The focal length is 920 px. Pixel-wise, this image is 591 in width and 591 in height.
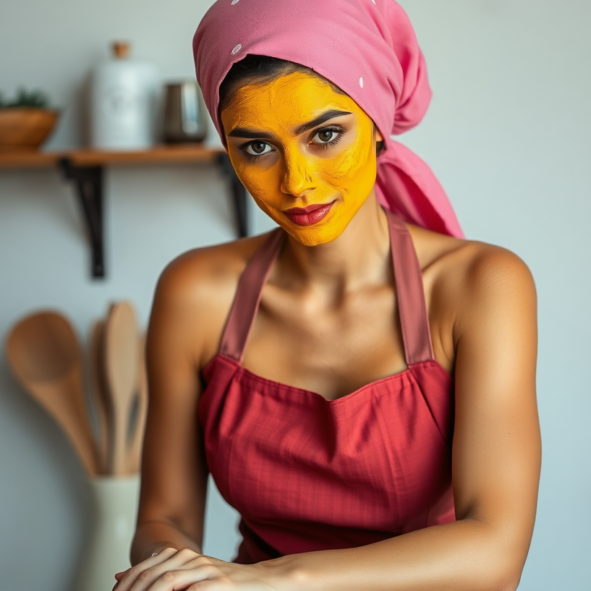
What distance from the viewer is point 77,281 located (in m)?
2.20

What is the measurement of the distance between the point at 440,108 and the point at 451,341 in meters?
0.98

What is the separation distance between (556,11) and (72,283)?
1.25 m

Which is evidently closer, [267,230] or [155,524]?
[155,524]

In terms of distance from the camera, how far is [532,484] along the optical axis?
3.40 ft

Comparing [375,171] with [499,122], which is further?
[499,122]

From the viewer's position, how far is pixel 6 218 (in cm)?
223

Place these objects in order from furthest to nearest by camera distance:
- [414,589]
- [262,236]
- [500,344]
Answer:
[262,236]
[500,344]
[414,589]

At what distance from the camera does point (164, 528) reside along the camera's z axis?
1.18m

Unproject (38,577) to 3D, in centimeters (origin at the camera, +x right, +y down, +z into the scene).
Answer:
(-62, 68, 223)

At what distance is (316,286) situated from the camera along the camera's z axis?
127cm

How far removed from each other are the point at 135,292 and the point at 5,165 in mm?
408

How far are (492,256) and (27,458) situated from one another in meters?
1.46

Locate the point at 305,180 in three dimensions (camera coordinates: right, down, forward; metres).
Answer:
(0.01, -0.13, 1.07)

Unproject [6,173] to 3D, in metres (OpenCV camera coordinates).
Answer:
(-0.70, -0.29, 2.23)

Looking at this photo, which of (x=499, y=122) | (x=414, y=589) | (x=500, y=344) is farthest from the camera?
(x=499, y=122)

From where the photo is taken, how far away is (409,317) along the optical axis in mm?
1187

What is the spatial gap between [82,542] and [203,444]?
1049mm

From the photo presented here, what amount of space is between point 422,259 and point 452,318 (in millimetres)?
121

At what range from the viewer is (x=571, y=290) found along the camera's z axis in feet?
6.52

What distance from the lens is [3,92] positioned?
2187mm

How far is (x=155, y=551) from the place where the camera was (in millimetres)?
1068

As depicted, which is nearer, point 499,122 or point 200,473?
point 200,473
